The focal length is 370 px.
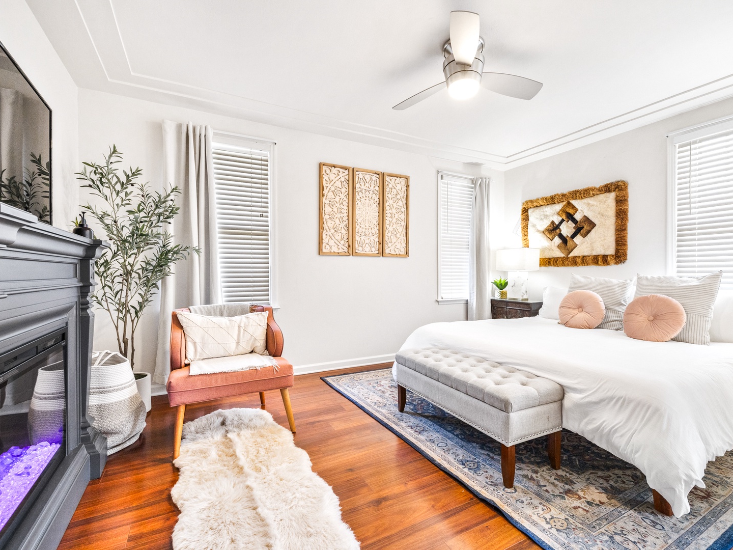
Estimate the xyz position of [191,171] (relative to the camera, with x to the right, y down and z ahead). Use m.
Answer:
(-1.57, -0.93, 3.39)

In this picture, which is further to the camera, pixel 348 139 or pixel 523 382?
pixel 348 139

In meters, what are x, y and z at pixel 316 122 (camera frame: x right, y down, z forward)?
(-0.50, -1.57, 3.82)

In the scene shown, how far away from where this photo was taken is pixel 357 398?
327cm

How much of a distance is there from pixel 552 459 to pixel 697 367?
3.01ft

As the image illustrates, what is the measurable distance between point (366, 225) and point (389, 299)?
3.14ft

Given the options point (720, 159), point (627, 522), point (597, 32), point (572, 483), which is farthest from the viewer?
point (720, 159)

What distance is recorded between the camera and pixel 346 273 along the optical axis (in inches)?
169

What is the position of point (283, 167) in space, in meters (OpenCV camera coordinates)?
(-0.87, -1.14, 3.93)

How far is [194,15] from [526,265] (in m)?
4.08

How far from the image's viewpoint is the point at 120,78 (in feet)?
9.96

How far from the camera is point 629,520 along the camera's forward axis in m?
1.61

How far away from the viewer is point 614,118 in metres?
3.63

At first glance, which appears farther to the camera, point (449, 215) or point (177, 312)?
point (449, 215)

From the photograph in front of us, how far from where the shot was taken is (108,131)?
3.27 metres

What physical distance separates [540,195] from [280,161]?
337 centimetres

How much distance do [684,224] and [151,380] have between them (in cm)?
514

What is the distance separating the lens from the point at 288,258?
156 inches

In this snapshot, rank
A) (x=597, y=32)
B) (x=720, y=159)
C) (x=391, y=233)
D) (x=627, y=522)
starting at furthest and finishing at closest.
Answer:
(x=391, y=233) > (x=720, y=159) > (x=597, y=32) > (x=627, y=522)

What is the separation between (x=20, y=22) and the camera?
209cm

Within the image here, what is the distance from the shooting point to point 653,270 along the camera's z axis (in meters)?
3.60

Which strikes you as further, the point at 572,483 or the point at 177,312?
the point at 177,312

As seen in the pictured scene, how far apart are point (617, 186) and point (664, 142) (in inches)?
21.5
